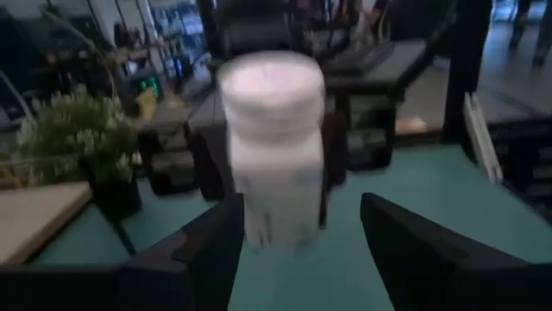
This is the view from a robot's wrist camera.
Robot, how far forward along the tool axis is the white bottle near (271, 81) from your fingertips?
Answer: around 0.015 m
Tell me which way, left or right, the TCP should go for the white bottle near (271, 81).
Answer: left
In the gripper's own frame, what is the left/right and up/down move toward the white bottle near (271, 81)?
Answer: left by 0.013 m / up by 0.046 m
